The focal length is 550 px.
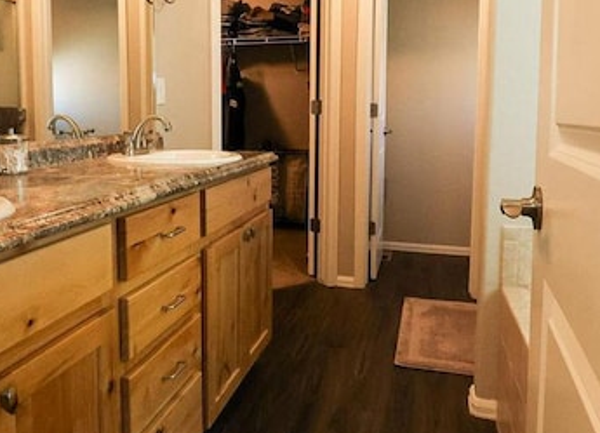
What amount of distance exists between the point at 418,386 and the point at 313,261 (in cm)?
135

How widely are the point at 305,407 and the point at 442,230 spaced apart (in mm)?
2525

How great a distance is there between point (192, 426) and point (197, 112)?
1.55 m

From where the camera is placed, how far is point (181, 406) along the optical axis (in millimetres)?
1540

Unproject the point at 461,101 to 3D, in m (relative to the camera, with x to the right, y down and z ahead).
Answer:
(1.13, -0.84, 4.15)

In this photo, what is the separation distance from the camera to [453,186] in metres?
4.28

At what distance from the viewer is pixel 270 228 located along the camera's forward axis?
234 cm

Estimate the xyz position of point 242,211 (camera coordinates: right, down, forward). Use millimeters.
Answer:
(-210, -21, 1966)

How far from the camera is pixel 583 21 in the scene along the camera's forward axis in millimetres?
658

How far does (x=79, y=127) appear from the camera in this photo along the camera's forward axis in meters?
1.92

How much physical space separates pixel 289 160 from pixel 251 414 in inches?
122

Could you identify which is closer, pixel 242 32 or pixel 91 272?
pixel 91 272

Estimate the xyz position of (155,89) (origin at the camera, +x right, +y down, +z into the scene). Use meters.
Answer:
(-0.62, -0.54, 2.27)

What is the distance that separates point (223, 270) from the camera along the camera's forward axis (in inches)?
70.8

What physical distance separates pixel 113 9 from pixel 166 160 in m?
0.65

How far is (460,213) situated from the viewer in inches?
169

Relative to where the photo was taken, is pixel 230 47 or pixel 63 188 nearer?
pixel 63 188

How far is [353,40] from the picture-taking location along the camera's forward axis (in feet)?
10.5

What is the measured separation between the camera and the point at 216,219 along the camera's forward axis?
5.64ft

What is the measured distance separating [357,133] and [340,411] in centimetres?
170

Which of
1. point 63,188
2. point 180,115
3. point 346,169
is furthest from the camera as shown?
point 346,169

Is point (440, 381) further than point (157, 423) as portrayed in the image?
Yes

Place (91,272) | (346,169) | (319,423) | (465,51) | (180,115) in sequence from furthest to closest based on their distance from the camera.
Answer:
(465,51) > (346,169) > (180,115) > (319,423) > (91,272)
